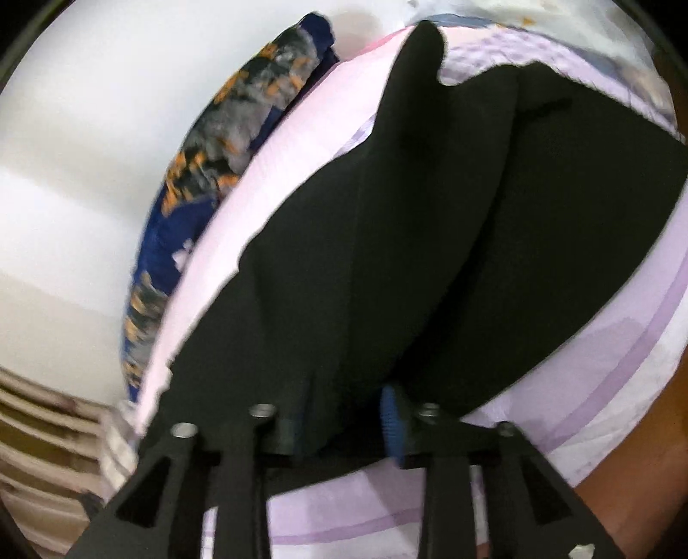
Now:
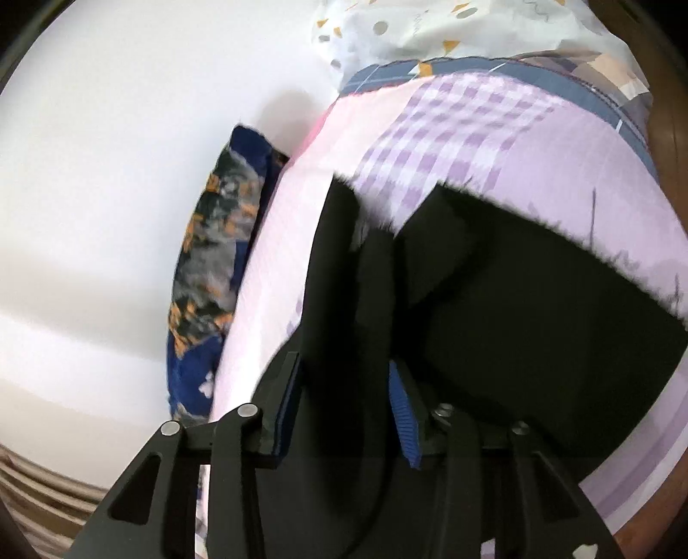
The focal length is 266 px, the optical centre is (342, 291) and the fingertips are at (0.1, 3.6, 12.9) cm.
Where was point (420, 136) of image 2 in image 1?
[507, 47]
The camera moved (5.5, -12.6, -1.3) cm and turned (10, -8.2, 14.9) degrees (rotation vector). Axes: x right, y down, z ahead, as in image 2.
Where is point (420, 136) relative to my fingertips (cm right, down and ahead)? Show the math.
Same point in image 1: (507, 47)
Lens distortion: too large to triangulate
Depth ≈ 16.0 cm
Right of the camera ≈ 5.6 cm
Down from the camera ≈ -11.0 cm
From the fingertips = (right, down, depth) - fingertips = (5.6, -11.0, 16.0) - (0.1, 3.6, 12.9) = (5.5, -14.6, 3.1) cm
Would closing now pinch that exact spot? no
